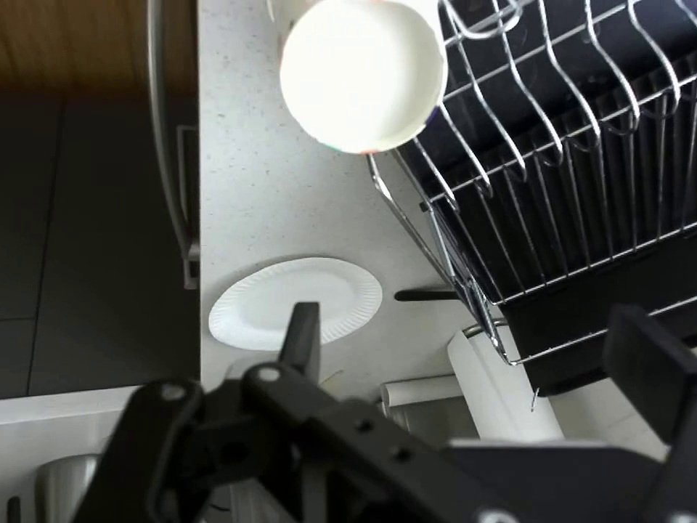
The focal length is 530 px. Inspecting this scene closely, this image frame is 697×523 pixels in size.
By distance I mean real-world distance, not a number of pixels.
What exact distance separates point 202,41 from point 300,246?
26.6cm

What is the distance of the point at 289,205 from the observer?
542 mm

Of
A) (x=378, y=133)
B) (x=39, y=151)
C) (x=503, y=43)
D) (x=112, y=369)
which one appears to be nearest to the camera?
(x=378, y=133)

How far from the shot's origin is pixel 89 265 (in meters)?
1.027

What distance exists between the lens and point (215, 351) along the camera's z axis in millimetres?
770

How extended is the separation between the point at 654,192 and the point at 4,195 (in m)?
1.146

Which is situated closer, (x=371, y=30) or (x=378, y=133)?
(x=371, y=30)

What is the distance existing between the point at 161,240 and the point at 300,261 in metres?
0.581

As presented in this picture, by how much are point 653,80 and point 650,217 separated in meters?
0.179

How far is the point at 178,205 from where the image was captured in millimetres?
634

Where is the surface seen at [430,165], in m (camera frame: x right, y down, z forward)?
(0.064, -0.075, 0.415)

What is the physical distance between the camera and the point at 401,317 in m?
0.795

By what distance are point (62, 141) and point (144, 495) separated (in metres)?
1.307

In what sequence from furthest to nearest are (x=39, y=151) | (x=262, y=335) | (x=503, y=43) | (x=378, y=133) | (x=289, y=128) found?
(x=39, y=151)
(x=262, y=335)
(x=289, y=128)
(x=503, y=43)
(x=378, y=133)

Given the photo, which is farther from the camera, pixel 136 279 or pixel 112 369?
pixel 136 279

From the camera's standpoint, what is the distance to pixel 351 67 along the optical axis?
0.195m

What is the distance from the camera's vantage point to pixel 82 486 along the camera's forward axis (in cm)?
98.0

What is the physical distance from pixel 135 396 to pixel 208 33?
330mm

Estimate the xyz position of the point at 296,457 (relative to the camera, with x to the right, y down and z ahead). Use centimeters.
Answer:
(-1.0, 3.6, 9.9)

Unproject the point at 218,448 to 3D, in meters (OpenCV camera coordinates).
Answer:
(-0.027, 0.039, 0.112)

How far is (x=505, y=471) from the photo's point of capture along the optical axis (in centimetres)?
8.7

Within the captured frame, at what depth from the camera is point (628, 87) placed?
0.378m

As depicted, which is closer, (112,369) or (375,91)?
(375,91)
